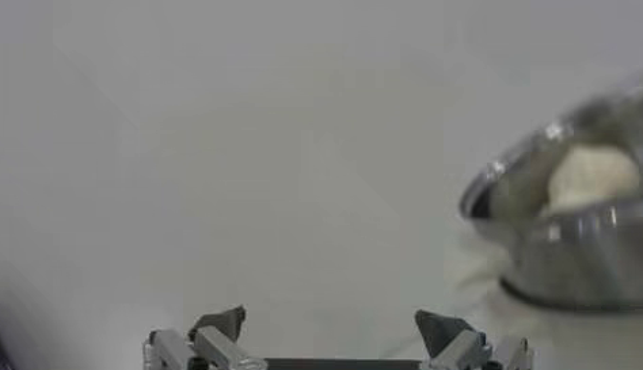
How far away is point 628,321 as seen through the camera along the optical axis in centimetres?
26.7

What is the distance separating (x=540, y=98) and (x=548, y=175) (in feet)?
0.77

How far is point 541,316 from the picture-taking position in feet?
1.04

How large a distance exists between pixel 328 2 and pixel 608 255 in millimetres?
526

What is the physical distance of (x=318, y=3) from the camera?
2.158ft

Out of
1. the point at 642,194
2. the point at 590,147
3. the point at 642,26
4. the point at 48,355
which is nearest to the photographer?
the point at 642,194

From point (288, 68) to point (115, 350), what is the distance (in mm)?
521

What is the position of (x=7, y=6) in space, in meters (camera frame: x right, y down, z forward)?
(-0.472, -0.268, 0.675)

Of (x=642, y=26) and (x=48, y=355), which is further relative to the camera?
(x=48, y=355)

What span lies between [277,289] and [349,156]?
23.2 centimetres

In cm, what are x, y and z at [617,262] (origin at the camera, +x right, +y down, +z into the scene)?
(16.7, 4.4, 25.2)

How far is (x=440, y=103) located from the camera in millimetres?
664

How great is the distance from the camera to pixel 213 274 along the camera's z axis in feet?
2.25

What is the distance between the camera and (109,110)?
67.8 cm

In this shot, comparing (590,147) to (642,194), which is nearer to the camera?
(642,194)

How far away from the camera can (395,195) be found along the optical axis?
0.67 metres

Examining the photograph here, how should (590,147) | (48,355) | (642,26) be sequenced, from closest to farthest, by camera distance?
(590,147), (642,26), (48,355)

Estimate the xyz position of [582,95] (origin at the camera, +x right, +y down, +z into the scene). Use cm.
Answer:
(37.7, -12.8, 65.7)

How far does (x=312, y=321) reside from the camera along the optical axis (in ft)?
2.25

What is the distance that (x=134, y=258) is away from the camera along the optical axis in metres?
0.69

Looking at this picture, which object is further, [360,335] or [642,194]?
[360,335]

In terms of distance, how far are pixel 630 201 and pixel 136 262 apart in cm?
65.1

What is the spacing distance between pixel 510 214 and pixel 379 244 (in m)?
0.26
